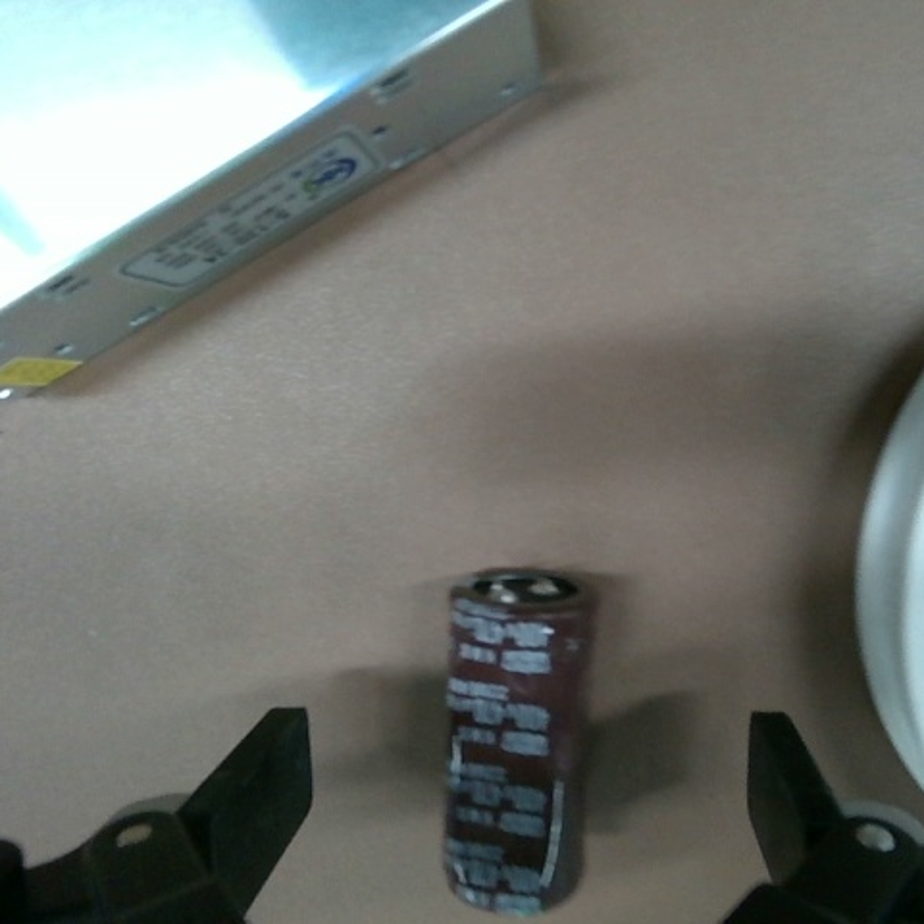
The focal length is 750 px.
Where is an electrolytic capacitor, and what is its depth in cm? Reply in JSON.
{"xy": [518, 744], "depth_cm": 13.9}
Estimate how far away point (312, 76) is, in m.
0.115
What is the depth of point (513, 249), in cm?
15.5
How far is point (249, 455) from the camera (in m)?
0.160
